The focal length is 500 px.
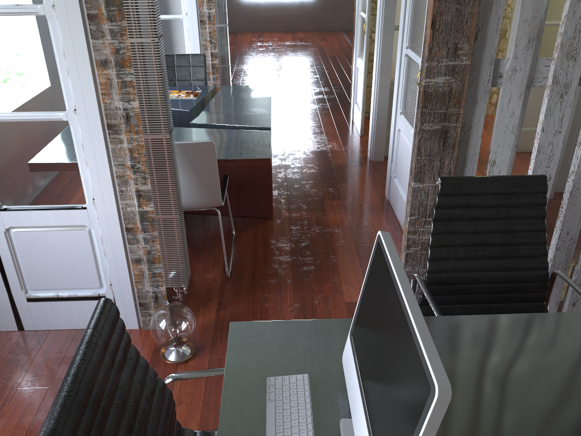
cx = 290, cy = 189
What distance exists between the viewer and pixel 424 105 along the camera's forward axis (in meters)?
2.05

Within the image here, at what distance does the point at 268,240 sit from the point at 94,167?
146 centimetres

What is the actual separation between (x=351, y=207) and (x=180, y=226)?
1781 mm

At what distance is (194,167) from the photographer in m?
2.65

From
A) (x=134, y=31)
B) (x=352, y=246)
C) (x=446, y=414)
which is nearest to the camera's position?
(x=446, y=414)

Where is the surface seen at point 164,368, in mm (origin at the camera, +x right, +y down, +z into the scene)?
(-602, 856, 2405)

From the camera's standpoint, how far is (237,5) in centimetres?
1108

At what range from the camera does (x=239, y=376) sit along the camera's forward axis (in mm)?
1415

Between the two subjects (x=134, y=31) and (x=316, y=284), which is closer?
(x=134, y=31)

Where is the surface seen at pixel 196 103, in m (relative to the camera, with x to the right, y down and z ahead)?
(-0.76, -0.69, 4.05)

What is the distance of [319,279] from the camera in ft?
9.93

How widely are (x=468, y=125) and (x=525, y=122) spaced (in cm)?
294

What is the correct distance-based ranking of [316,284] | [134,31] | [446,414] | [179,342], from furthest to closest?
[316,284]
[179,342]
[134,31]
[446,414]

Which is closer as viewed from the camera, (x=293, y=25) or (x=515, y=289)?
(x=515, y=289)

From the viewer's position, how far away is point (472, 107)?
2108 millimetres

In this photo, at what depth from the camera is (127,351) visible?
1.32 metres

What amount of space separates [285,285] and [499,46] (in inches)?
158

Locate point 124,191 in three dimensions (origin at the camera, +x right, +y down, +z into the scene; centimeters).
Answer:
(-75, 1, 228)

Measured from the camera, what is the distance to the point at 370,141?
4601mm

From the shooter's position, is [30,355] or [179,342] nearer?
[179,342]

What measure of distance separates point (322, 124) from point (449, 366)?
4.33 metres

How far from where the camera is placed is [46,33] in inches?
78.9

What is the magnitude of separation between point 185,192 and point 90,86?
85 cm
